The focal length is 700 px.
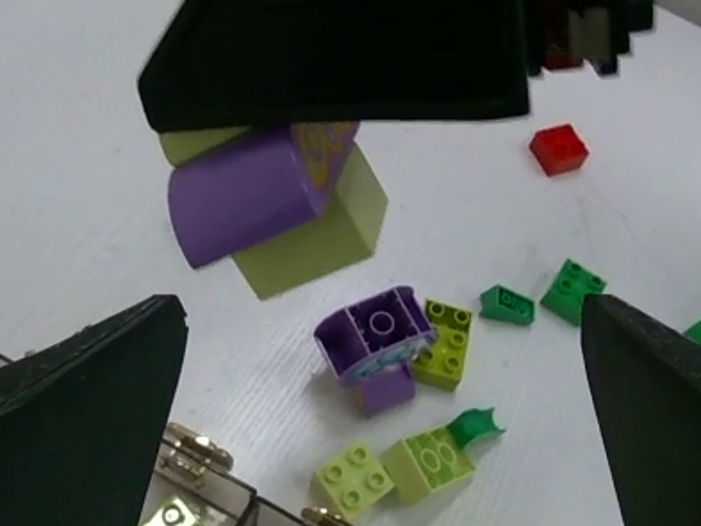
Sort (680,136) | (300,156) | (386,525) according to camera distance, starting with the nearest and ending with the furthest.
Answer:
(300,156), (386,525), (680,136)

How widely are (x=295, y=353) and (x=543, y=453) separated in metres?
0.158

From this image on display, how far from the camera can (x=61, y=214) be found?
17.51 inches

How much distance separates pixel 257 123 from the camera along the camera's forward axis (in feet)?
0.442

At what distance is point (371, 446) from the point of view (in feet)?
1.308

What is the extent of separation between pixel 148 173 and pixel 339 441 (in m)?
0.216

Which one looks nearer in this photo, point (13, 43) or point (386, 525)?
point (386, 525)

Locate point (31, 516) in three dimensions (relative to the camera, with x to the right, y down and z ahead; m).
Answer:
(-0.041, 0.033, 0.095)

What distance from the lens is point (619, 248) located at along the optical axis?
49.6 cm

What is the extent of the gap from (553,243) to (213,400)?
0.255 metres

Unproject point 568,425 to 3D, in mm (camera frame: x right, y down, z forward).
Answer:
(133, 99, 422)

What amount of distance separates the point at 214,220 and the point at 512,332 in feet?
1.103

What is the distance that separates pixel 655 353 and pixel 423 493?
10.93 inches

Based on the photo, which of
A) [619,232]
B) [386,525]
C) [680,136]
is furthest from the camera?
[680,136]

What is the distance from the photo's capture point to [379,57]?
0.121 meters

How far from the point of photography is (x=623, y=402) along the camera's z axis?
4.63 inches

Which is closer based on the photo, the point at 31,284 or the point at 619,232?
the point at 31,284

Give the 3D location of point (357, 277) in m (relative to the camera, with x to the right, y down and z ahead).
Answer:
(0.005, 0.009, 0.452)

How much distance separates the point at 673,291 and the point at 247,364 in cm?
30.1

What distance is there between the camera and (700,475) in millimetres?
86

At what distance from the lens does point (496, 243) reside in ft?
1.582

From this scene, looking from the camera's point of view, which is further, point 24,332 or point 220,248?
point 24,332

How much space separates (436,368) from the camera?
1.341ft
